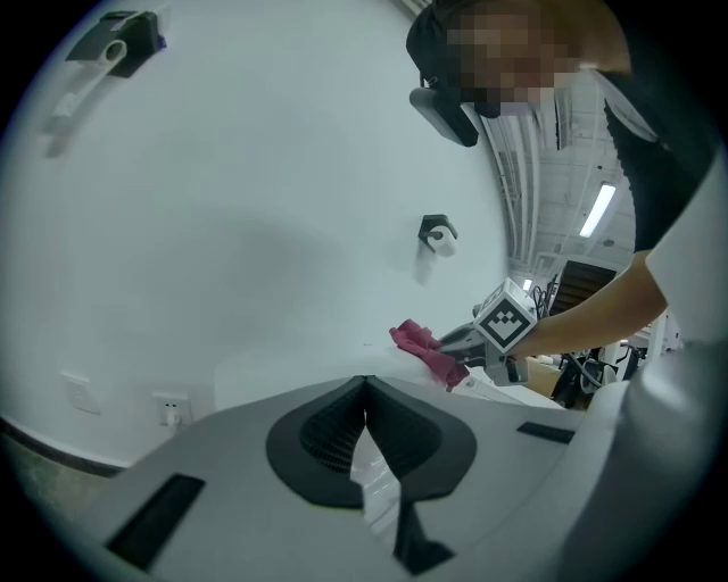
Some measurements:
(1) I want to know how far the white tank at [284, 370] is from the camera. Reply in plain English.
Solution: The distance between the lens and the white tank at [284, 370] is 386 mm.
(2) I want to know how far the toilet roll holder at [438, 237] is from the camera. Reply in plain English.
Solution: The distance between the lens and the toilet roll holder at [438, 237] is 595 mm.
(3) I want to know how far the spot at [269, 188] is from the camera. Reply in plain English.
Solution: The distance between the lens and the spot at [269, 188] is 291 mm.
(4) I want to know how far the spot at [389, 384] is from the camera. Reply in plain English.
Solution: The distance between the lens and the spot at [389, 384] is 95 mm.
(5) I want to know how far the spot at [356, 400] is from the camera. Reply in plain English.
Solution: The distance between the lens and the spot at [356, 400] is 95 mm.
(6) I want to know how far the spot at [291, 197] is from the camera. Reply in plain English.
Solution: The distance between the lens and the spot at [291, 197] is 326 mm.
